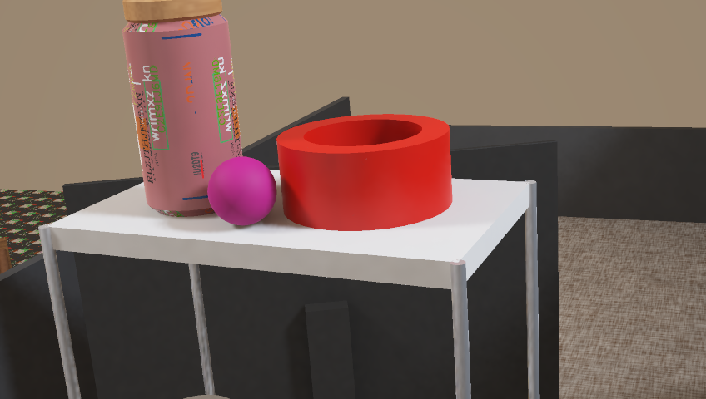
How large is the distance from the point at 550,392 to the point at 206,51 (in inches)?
33.87

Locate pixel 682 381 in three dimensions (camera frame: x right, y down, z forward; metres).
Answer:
(0.535, 0.297, 1.505)

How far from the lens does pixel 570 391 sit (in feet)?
4.930

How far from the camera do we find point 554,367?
4.131 ft

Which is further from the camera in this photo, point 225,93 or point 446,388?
point 446,388

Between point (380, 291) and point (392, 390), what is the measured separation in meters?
0.145

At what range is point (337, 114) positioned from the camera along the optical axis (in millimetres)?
2425

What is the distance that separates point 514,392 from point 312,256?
81.0 centimetres

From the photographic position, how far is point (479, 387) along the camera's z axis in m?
1.258

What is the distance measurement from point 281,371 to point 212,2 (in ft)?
2.420

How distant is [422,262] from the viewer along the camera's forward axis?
1.637 feet

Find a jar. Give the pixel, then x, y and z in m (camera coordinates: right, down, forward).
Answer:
[181, 99], at (-0.107, -0.063, 0.577)

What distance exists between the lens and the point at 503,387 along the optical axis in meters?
1.261

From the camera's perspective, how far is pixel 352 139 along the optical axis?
630 millimetres

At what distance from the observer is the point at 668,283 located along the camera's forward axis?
1895 millimetres

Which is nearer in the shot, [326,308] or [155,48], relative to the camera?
[155,48]

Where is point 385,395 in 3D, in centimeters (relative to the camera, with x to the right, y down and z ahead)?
(4.3, 26.5, 124.9)

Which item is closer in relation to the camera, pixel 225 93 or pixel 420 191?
pixel 420 191
